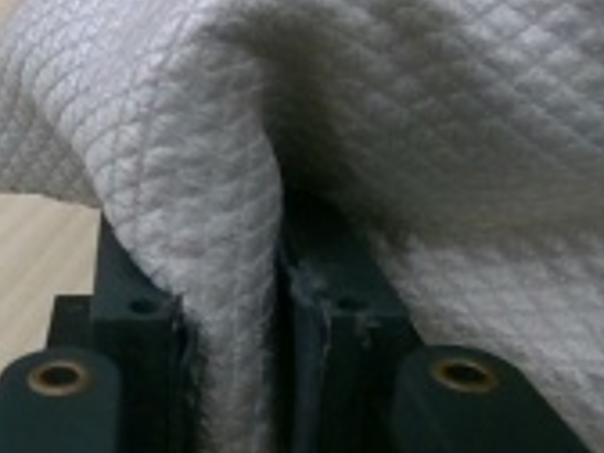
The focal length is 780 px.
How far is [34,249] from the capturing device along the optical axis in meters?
0.234

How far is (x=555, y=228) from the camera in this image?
97mm

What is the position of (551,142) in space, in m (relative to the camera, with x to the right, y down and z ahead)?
(0.024, -0.009, 0.084)

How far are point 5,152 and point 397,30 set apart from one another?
0.187 feet

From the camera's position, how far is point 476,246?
0.331 feet

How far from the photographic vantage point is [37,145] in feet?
0.320

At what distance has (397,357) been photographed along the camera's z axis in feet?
0.252

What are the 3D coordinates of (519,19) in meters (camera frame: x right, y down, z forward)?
(0.020, -0.020, 0.079)

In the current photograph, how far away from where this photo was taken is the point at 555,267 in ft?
0.322

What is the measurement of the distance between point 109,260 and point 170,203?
1.1cm

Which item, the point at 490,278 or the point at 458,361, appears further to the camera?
the point at 490,278

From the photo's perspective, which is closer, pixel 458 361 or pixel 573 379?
pixel 458 361

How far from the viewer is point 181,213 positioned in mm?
81

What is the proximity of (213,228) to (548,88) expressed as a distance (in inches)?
1.39

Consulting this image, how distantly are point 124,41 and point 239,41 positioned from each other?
1.3 cm

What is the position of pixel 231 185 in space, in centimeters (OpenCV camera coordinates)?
(-0.8, -0.4, 8.2)

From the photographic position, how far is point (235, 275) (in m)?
0.083

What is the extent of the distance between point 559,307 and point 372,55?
0.129 ft

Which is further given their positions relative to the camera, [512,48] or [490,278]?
[490,278]

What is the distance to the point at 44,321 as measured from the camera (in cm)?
21.6
